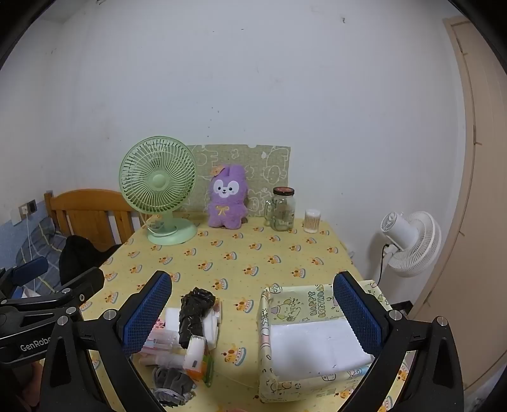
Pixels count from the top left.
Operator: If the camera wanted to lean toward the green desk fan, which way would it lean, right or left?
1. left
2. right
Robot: 1.
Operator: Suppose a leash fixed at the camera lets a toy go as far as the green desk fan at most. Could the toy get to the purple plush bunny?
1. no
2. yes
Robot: 1.
